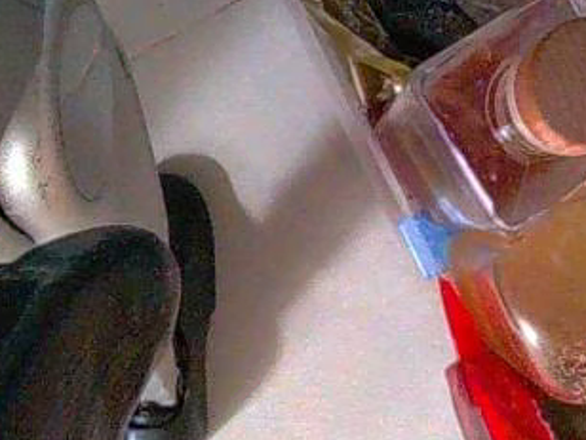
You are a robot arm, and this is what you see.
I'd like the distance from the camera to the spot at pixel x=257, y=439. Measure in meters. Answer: 0.599 m
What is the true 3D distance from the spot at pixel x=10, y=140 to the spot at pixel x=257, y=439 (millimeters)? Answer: 423 mm
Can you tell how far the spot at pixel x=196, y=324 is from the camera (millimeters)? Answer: 595 mm
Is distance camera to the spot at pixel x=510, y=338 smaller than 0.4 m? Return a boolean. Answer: true
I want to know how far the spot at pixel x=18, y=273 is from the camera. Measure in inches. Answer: 3.4 in
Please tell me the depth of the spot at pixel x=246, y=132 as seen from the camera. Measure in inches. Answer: 24.3 in
